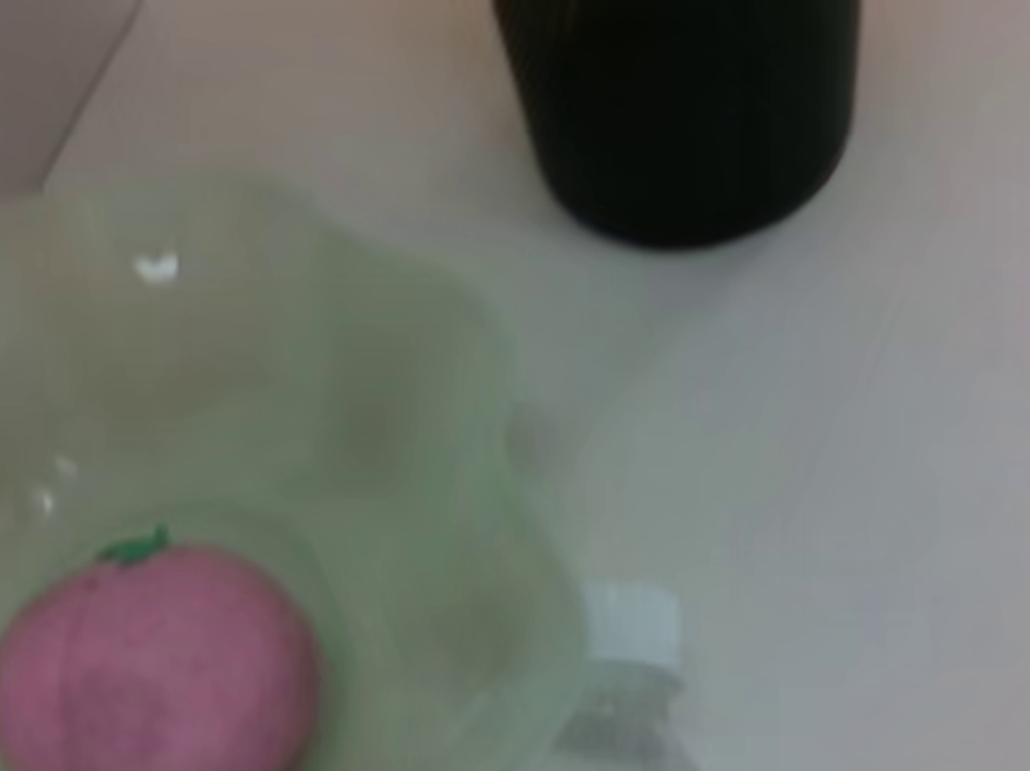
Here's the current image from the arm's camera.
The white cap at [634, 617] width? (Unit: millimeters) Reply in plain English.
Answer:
The width of the white cap at [634, 617] is 20 mm.
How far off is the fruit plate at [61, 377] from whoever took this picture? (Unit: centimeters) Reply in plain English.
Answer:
Looking through the camera, the fruit plate at [61, 377] is about 31.8 cm away.
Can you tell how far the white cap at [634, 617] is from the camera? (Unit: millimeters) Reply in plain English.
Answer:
The white cap at [634, 617] appears at a camera distance of 285 mm.
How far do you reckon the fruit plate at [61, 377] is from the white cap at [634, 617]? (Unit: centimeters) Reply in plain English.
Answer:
From the fruit plate at [61, 377] to the white cap at [634, 617] it is 15.3 cm.
